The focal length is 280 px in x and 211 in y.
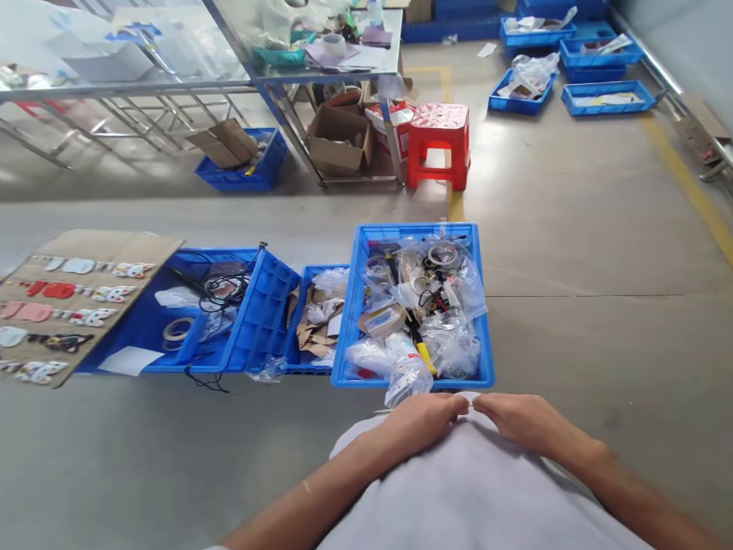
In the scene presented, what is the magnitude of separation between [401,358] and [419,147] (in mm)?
1543

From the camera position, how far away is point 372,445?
315 mm

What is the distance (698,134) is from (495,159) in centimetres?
134.1

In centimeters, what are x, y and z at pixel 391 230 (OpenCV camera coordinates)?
(8.9, -19.6, 94.9)

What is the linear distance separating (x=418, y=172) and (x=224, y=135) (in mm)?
1169

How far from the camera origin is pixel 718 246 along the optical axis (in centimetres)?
120.9

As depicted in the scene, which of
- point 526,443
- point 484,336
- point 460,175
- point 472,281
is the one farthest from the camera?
point 460,175

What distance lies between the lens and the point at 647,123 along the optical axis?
5.549ft

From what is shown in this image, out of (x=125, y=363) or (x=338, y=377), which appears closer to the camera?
(x=338, y=377)

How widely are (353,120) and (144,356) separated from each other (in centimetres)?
202.2

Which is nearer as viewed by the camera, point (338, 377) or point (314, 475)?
point (314, 475)

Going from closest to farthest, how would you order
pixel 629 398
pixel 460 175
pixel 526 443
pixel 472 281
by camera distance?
pixel 526 443 < pixel 472 281 < pixel 629 398 < pixel 460 175

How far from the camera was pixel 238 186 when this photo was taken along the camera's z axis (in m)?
2.123

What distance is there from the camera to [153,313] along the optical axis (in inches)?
49.75

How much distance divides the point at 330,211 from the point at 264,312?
1.144m

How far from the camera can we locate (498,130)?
2.007 meters

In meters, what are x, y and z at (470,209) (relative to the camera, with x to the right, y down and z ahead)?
(0.649, -0.542, 1.678)

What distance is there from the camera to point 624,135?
5.486 ft

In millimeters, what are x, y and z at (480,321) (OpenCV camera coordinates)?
(304, 162, 694)

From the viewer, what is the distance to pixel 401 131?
175.2 centimetres

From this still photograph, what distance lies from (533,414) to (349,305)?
1.917 feet

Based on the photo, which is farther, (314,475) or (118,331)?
(118,331)

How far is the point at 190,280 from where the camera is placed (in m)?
1.354
